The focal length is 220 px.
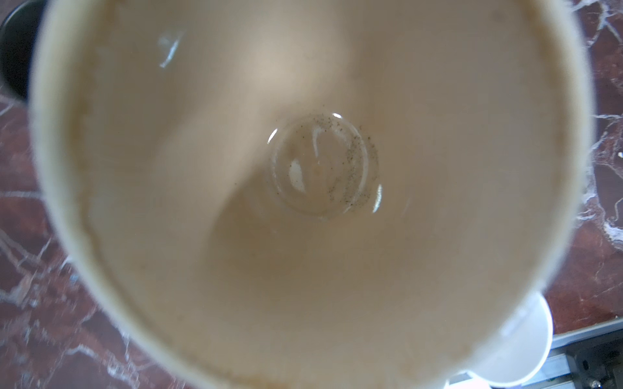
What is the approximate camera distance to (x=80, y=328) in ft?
0.889

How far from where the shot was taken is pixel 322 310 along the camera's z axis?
0.176ft

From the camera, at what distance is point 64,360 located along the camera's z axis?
0.269 meters

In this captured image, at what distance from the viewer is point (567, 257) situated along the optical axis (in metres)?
0.271

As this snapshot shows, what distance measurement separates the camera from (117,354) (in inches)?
10.59

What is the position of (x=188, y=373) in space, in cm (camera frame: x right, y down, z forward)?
(-2.0, 2.8, 3.6)

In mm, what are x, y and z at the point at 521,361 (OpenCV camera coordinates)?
(180, 134, 186)

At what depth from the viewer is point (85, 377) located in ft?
0.878

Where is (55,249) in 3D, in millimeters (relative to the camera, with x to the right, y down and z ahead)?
(-322, 65, 276)

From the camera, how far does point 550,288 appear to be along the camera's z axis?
0.269m

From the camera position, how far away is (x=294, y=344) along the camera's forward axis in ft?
0.222

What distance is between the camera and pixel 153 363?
0.268 m
